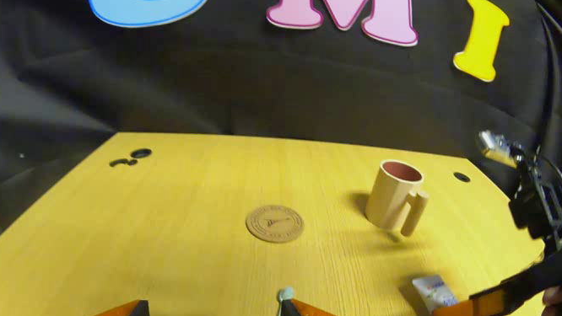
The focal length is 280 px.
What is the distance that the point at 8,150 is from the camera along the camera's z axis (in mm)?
433

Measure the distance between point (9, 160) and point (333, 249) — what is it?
2.592 ft

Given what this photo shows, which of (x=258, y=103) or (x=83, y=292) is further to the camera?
(x=258, y=103)

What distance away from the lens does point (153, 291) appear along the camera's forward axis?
0.24 meters

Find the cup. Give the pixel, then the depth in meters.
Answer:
[395, 196], 0.387 meters

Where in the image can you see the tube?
(435, 295)

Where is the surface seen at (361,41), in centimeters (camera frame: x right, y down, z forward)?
(20.5, -31.1, 57.1)

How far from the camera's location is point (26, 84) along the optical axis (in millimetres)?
443

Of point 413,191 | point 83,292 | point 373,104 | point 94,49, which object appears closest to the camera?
point 83,292

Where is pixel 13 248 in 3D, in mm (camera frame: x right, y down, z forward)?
(-386, 144, 228)

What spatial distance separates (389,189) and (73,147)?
0.75 metres

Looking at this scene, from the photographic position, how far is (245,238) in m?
0.35

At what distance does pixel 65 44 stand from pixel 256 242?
66.3 centimetres

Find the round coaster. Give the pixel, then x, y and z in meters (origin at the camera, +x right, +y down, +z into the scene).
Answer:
(274,222), at (-0.007, 0.109, 0.394)

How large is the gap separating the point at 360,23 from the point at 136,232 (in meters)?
0.66

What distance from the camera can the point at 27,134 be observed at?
47.0cm

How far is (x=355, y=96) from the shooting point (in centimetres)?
65.5

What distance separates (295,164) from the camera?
23.14 inches

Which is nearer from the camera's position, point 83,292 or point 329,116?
point 83,292

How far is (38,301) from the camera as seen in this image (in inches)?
6.85
